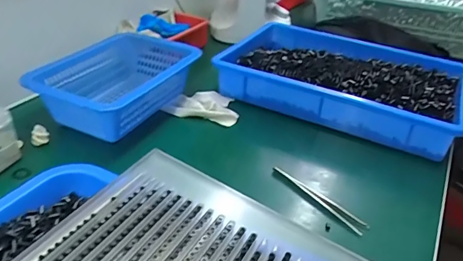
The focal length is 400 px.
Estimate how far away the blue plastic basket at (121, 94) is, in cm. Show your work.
Edge pixels: (51, 115), (202, 51)
Actual size ~ 24.2 cm
Size in the image = sqrt((202 - 51)**2 + (115 - 51)**2) = 164 px
Distance from the camera = focal length * actual size / size in the image = 400 * 24.2 / 164 = 59.0 cm
